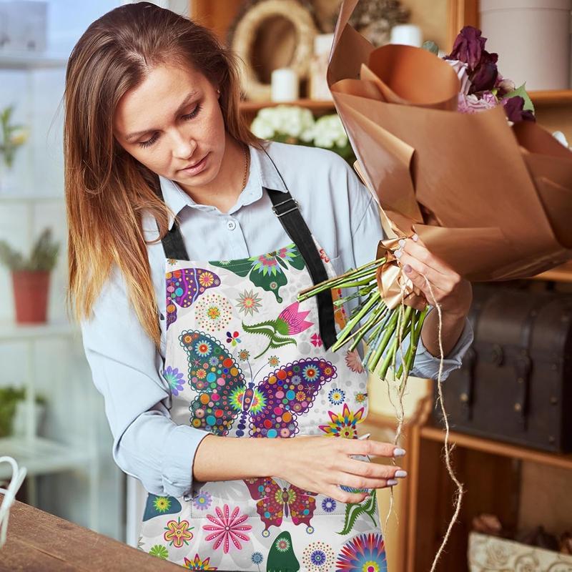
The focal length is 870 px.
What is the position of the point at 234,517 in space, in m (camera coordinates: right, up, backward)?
(-0.09, -0.40, -1.52)

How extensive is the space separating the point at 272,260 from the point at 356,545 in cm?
52

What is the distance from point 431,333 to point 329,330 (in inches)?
9.3

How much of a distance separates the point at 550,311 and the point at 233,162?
121 cm

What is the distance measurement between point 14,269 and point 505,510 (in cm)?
184

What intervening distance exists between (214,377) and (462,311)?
1.55 feet

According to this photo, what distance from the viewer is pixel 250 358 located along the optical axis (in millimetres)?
1541

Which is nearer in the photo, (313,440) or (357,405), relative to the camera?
(313,440)

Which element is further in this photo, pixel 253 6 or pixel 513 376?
pixel 253 6

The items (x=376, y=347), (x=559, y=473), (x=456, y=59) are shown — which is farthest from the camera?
(x=559, y=473)

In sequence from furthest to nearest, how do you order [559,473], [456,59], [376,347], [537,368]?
[559,473]
[537,368]
[376,347]
[456,59]

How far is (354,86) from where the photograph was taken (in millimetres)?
1037

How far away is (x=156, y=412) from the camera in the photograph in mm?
1481

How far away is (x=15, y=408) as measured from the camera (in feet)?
9.82

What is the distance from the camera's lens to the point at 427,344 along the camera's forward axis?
1.41 meters

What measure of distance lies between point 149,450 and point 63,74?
1.88 meters

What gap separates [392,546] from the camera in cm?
274

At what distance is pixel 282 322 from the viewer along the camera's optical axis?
1.56m

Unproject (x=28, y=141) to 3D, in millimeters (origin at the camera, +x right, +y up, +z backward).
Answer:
(-856, 480, -2898)

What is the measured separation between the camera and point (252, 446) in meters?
1.35

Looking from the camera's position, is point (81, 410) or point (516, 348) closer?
point (516, 348)

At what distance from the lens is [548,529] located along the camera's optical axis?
113 inches

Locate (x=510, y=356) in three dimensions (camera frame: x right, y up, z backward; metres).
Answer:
(0.64, -0.20, -2.47)
